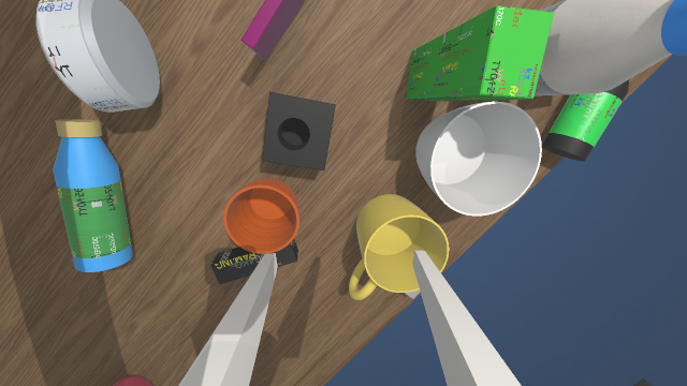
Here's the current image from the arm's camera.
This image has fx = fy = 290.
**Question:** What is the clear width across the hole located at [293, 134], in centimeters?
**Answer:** 3 centimetres.

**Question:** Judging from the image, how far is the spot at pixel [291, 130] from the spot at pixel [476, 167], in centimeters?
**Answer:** 21 centimetres.

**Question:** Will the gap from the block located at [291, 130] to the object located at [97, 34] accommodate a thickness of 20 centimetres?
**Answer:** Nope.

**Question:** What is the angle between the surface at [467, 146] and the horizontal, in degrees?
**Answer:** 0°.

